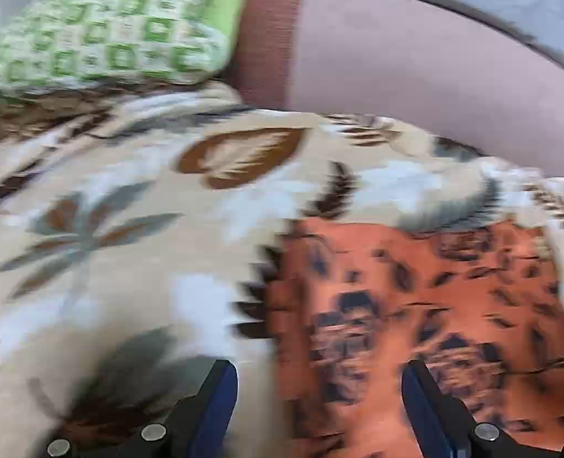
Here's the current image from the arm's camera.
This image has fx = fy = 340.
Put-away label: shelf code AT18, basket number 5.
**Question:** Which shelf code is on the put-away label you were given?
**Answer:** AT18

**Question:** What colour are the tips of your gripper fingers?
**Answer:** They are dark blue.

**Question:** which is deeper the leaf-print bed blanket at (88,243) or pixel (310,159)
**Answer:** pixel (310,159)

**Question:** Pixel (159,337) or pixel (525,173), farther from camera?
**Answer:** pixel (525,173)

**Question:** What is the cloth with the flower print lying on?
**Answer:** A leaf-patterned blanket

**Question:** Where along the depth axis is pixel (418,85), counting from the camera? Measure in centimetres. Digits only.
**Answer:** 47.0

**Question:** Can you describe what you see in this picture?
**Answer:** I see an orange cloth with a dark floral print lying on a beige leaf-patterned blanket, with a green and white patterned item at the back and my two gripper fingers at the bottom.

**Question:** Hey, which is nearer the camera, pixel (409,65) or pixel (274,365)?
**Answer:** pixel (274,365)

